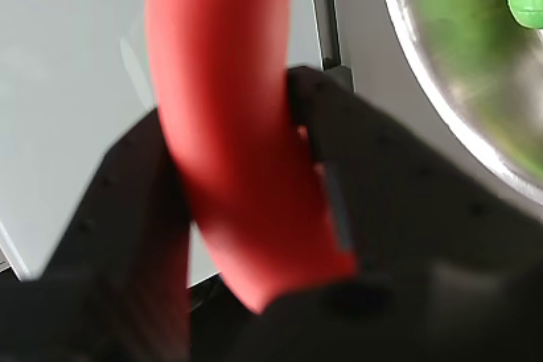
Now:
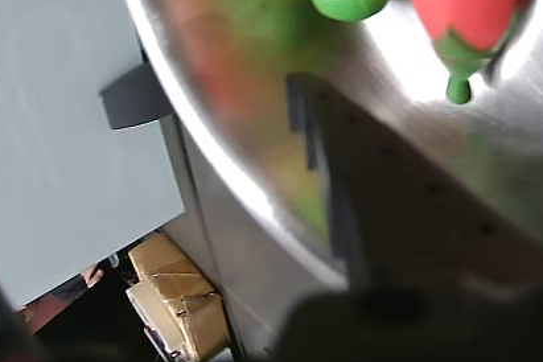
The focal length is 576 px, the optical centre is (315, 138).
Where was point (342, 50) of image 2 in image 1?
[524, 51]
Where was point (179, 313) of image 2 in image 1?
hidden
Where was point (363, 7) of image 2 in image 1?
out of view
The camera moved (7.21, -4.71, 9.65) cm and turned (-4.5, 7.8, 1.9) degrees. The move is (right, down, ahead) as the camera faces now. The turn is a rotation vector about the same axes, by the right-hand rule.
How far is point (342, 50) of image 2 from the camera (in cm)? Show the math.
Match in image 1: (524, 51)
Lens distortion: too large to triangulate
Depth ≈ 25.6 cm
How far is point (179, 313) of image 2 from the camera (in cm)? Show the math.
Match in image 1: hidden, so can't triangulate
Depth ≈ 63.6 cm
